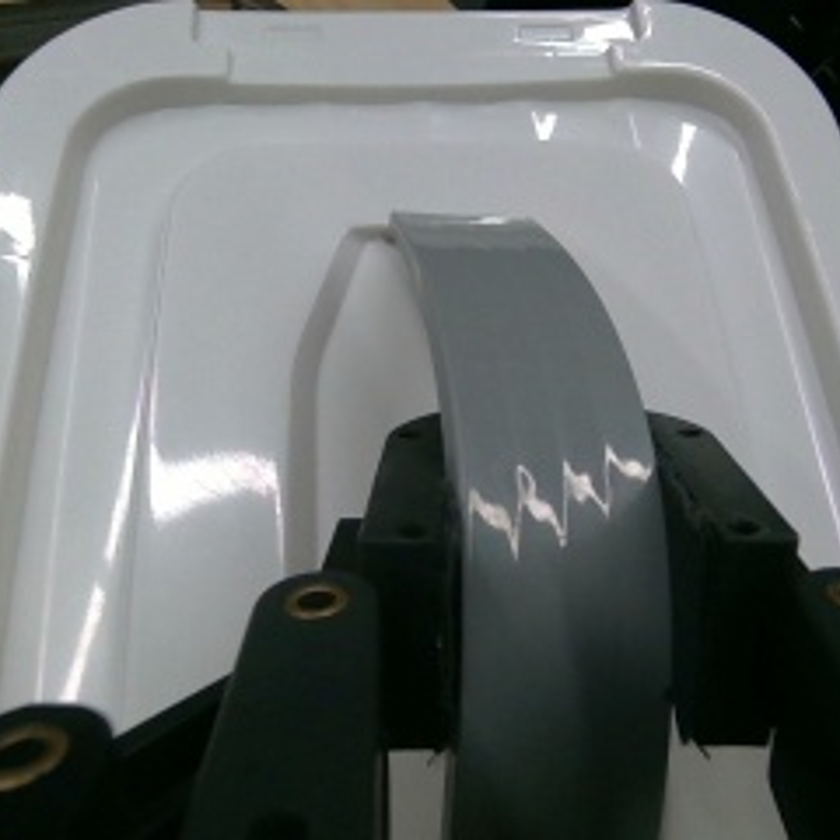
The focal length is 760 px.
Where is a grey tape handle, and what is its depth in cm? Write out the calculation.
Position in the image: (537, 456)
Endpoints: (460, 532), (662, 514)
Size in the image = √((662 - 460)² + (532 - 514)²) = 203 px
Real size ≈ 2.2 cm
Depth = focal length · real size / size in the image = 760 · 2.2 / 203 = 8.2 cm
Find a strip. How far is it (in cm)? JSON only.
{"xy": [547, 579], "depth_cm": 7.8}
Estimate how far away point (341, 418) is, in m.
0.17
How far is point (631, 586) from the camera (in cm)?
8.0
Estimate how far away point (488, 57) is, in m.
0.20
